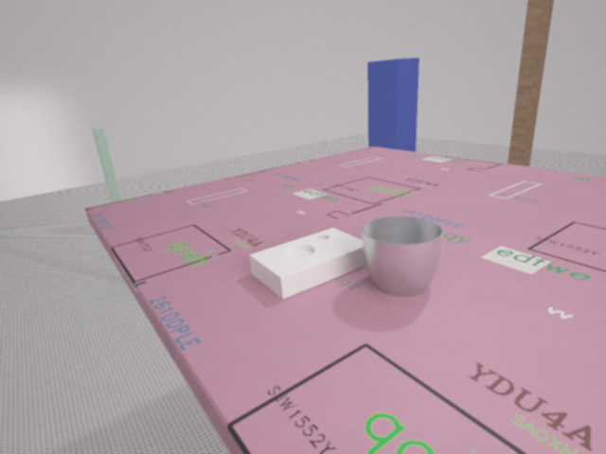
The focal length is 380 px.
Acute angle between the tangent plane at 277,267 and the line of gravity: 89°
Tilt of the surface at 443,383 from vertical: 90°
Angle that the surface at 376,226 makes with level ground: 89°
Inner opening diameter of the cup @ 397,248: 72 mm
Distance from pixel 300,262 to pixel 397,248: 105 mm
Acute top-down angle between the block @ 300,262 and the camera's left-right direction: 34°
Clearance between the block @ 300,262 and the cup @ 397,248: 16 mm
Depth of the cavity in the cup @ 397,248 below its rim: 56 mm
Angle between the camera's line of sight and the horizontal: 21°
